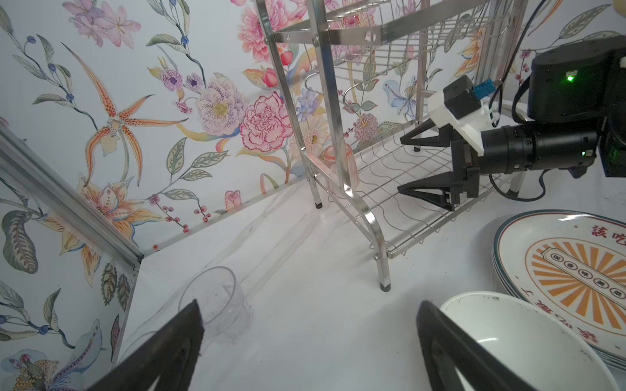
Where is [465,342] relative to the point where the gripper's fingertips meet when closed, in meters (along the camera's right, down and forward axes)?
(0.050, -0.006, -0.025)

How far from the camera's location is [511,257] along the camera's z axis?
12.49 inches

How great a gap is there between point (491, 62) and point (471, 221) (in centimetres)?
64.2

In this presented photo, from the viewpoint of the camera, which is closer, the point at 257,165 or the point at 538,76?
the point at 538,76

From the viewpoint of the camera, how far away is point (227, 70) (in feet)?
1.583

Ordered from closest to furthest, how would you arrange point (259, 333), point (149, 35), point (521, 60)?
point (259, 333) → point (149, 35) → point (521, 60)

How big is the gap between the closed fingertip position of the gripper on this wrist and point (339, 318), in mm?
277

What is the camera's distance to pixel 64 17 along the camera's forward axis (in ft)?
1.162

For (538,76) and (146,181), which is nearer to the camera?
(538,76)

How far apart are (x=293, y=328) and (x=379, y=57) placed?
656mm

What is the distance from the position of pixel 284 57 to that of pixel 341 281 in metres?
0.477

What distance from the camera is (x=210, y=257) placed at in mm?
488

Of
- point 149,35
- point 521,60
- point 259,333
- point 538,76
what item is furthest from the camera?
point 521,60

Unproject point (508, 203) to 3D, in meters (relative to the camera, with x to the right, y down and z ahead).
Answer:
(0.370, 0.024, 0.409)

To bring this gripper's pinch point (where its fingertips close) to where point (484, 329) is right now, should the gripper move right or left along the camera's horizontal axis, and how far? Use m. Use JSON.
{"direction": "right", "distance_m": 0.187}

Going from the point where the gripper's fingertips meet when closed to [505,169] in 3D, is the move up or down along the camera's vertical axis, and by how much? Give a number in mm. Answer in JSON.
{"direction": "up", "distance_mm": 76}

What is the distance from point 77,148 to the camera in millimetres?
433

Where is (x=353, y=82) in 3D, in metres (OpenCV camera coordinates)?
(0.124, -0.284, 0.625)

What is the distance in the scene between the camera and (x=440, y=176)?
29.5 centimetres

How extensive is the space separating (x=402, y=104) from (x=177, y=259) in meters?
0.772

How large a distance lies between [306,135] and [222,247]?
1.155 ft

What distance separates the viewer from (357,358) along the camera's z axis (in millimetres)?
292

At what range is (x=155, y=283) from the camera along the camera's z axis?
471 millimetres

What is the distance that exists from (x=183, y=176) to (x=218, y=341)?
361 mm

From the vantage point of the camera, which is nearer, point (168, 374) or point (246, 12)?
point (168, 374)

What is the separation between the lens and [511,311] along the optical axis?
22.2 centimetres

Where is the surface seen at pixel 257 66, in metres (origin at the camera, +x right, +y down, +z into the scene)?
(-0.119, -0.265, 0.505)
